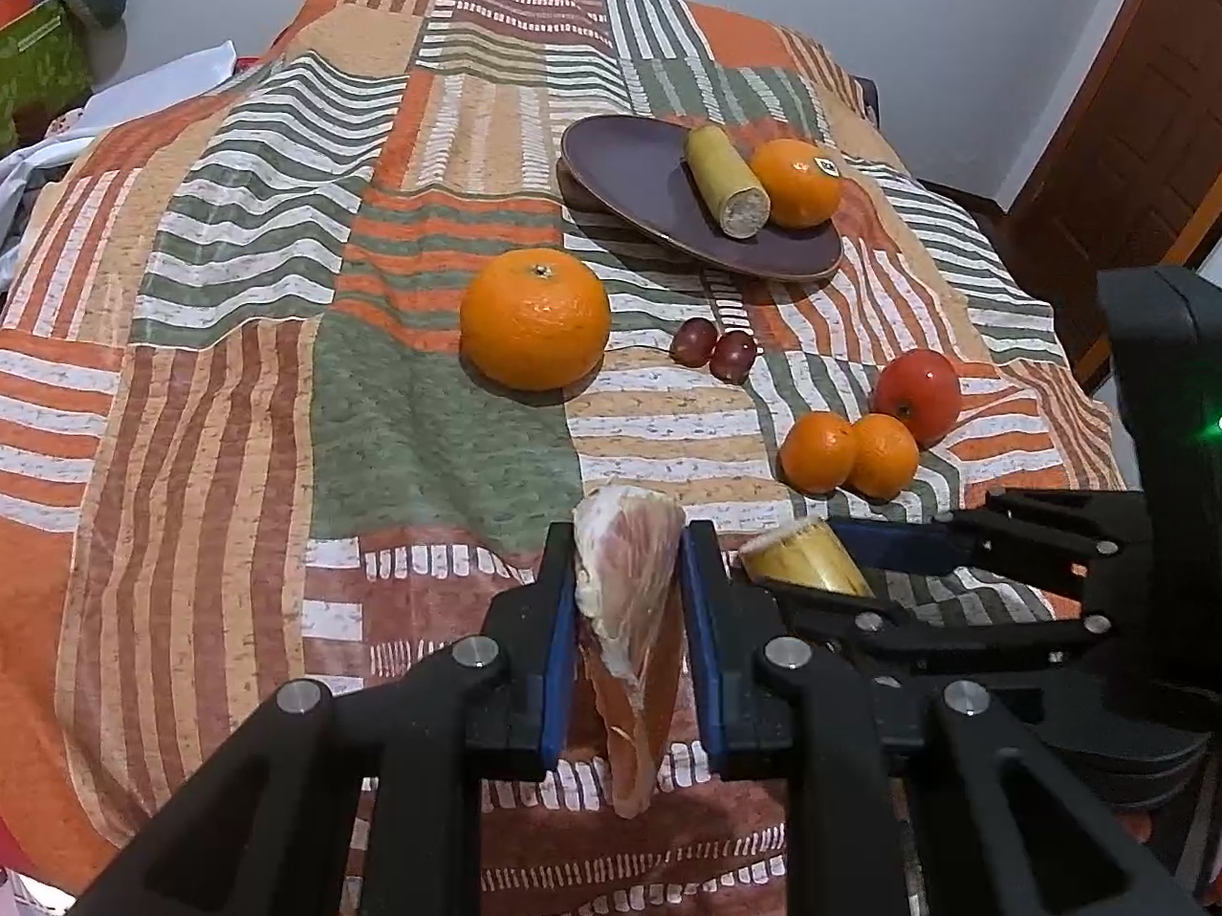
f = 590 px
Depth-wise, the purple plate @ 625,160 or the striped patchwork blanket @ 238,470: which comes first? The striped patchwork blanket.
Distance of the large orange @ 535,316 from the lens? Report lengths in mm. Roughly 222 mm.
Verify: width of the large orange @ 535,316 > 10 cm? No.
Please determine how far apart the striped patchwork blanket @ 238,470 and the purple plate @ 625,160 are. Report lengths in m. Roughly 0.300 m.
